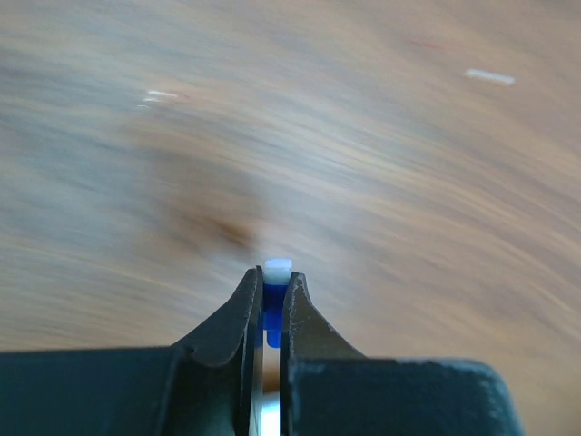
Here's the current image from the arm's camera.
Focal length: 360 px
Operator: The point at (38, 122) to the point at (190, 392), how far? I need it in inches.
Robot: Between the point at (38, 122) and the point at (190, 392), the distance is 6.1in.
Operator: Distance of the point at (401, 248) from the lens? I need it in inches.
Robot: The distance between the lens and the point at (401, 248) is 8.5in.
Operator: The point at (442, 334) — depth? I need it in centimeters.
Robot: The camera is separated from the point at (442, 334) by 24.6cm.
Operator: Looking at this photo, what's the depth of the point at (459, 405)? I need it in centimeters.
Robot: The distance from the camera to the point at (459, 405) is 3.0cm.
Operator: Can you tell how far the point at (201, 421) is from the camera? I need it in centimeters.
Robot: The z-distance from the camera to the point at (201, 421) is 5.0cm.
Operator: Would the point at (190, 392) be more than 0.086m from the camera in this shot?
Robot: no
